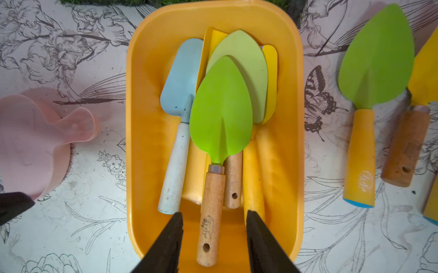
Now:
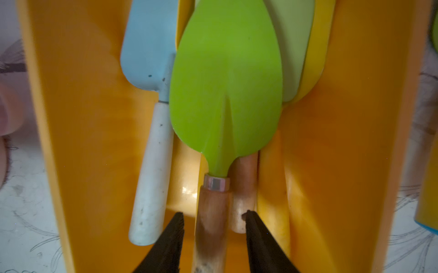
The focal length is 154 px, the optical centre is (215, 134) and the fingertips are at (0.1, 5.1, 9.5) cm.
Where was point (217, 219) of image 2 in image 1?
[216, 189]
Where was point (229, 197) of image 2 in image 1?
[223, 177]
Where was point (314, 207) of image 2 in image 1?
[279, 191]
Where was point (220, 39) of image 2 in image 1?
[217, 91]
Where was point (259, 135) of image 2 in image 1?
[239, 140]
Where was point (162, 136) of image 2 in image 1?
[183, 143]
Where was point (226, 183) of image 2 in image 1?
[222, 168]
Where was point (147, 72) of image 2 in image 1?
[175, 104]
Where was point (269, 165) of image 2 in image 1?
[248, 161]
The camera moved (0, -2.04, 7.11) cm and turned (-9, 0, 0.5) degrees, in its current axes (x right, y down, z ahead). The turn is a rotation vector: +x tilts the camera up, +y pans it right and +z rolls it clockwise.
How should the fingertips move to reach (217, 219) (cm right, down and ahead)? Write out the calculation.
Same point in image 1: (216, 189)
Lens distortion: small
With the camera's turn undone = (216, 189) rotated by (9, 0, -0.5) degrees = (216, 163)
Parallax in y = 163 - 219 = -56 px
Pixels from centre = 163 - 134 = 29 px
Depth = (focal length * move down - pixels from centre * move ahead) / parallax = (154 * (-2.04) - 29 * 7.11) / (-56) = (-314.16 - 206.19) / (-56) = -520.35 / (-56) = 9.3 cm
Right of the camera ~ 0.1 cm
Down from the camera ~ 4.8 cm
From the fingertips = (right, down, depth) - fingertips = (0.1, 4.8, 9.3) - (0.1, 5.1, 9.5) = (0.0, -0.3, -0.2) cm
If I closed now, would that point be between the fingertips? yes
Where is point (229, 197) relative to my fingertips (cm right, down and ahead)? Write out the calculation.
Same point in image 1: (223, 177)
Lens distortion: small
With the camera's turn undone = (223, 177) rotated by (9, 0, -0.5) degrees = (223, 152)
Parallax in y = 152 - 197 = -45 px
Pixels from centre = 152 - 134 = 18 px
Depth = (focal length * move down - pixels from centre * move ahead) / parallax = (154 * (-2.04) - 18 * 7.11) / (-45) = (-314.16 - 127.98) / (-45) = -442.14 / (-45) = 9.8 cm
Right of the camera ~ 0.9 cm
Down from the camera ~ 3.8 cm
From the fingertips = (right, down, depth) - fingertips = (0.9, 3.8, 9.8) - (0.1, 5.1, 9.5) = (0.8, -1.3, 0.3) cm
If I closed now, would that point be between the fingertips? maybe
